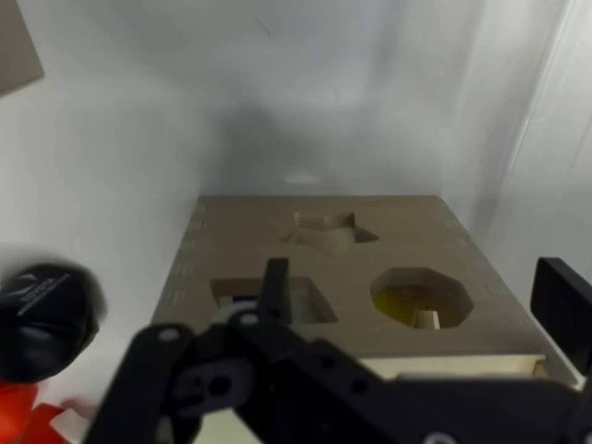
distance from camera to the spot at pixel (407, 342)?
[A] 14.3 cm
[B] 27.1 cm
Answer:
[A] 14.3 cm
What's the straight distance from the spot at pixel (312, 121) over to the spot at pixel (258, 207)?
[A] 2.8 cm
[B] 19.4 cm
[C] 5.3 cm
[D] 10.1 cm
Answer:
[C] 5.3 cm
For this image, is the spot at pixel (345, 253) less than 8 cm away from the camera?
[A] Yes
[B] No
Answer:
[B] No
